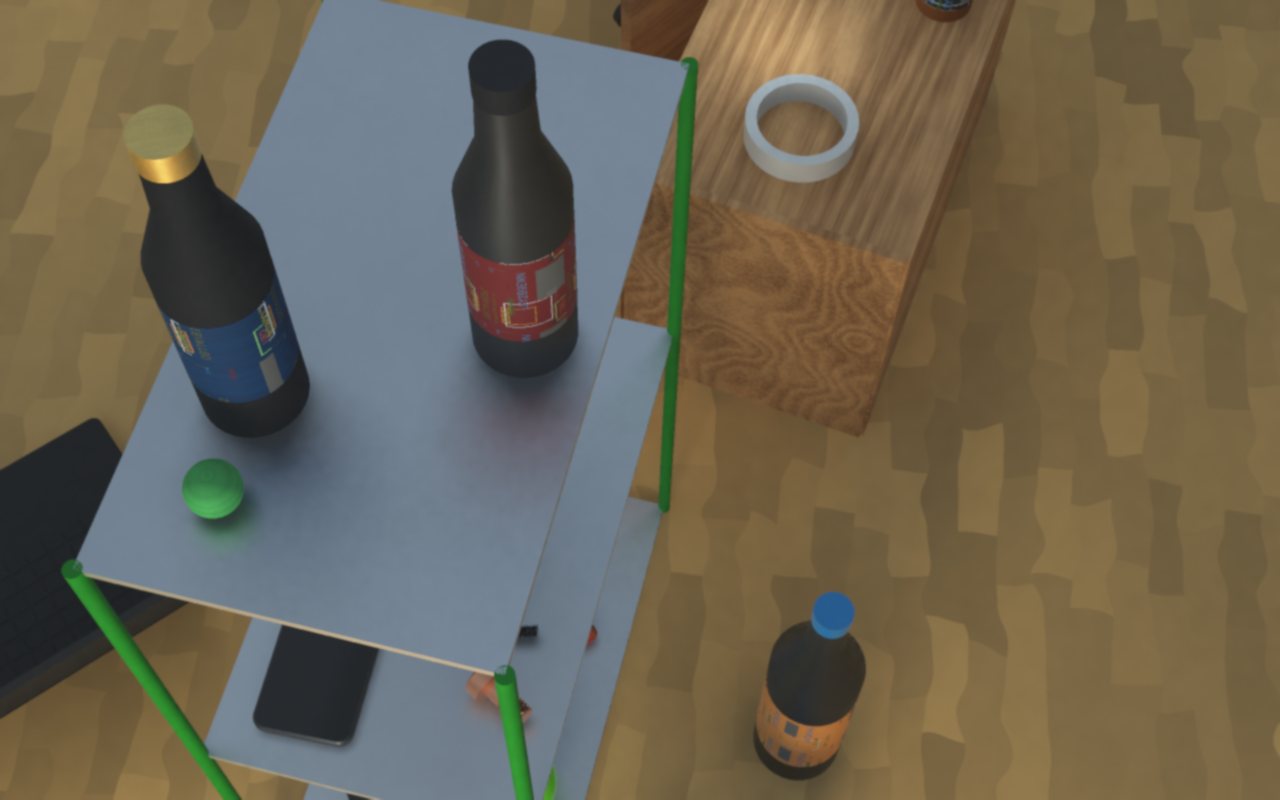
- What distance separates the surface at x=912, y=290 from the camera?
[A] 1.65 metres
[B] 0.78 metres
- A
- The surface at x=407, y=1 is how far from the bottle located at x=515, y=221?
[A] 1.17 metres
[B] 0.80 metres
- A
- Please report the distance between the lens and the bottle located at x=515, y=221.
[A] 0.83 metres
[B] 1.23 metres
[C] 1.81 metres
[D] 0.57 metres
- A
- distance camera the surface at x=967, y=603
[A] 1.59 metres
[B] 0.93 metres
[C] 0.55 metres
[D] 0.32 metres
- A
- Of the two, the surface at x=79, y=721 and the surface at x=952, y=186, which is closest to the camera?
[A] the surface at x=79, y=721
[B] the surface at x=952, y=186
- A
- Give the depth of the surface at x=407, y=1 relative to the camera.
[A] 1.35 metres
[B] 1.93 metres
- B
